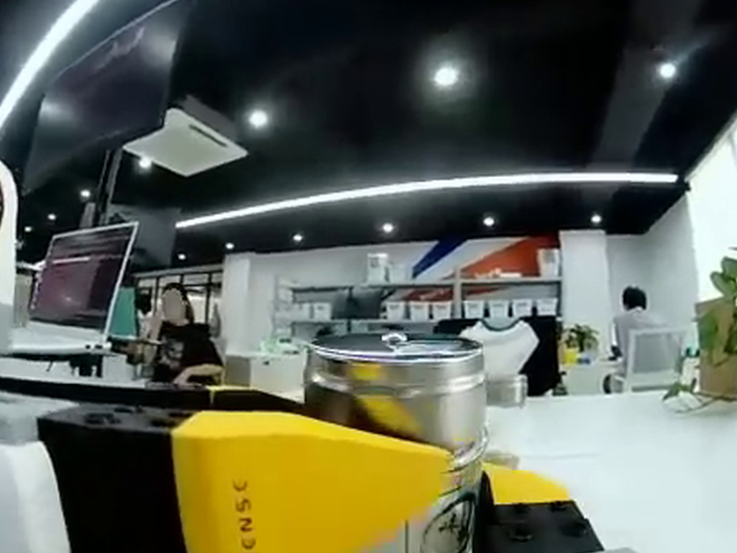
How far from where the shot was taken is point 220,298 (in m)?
5.602

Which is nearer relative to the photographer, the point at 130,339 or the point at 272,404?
the point at 272,404

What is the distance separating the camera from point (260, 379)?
3.318 metres

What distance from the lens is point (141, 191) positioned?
4.261 m

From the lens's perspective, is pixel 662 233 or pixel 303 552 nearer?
pixel 303 552

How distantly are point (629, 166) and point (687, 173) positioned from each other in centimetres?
71.3

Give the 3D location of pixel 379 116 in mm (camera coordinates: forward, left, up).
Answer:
(3205, -82, 1439)

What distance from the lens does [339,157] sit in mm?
3972

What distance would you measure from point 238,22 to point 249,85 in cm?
71.1

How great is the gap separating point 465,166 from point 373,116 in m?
1.321

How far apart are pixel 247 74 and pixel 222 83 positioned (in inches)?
9.75

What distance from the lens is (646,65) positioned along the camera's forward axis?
1992 millimetres

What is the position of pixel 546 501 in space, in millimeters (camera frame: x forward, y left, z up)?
(74, -43, -55)

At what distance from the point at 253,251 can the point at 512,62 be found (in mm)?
4785

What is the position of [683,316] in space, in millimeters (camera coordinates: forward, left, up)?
(3224, -3574, -400)

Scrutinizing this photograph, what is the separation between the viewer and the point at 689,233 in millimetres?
3080

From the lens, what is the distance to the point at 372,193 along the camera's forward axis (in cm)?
429.0

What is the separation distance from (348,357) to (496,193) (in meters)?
4.860

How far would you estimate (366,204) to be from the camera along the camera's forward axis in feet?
16.526

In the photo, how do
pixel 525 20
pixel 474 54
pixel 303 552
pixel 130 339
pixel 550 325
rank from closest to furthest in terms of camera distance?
pixel 303 552
pixel 550 325
pixel 130 339
pixel 525 20
pixel 474 54

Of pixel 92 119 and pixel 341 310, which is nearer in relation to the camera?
pixel 92 119

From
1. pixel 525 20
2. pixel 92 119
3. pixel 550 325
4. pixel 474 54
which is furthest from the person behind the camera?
pixel 474 54

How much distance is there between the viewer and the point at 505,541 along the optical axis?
6.1cm
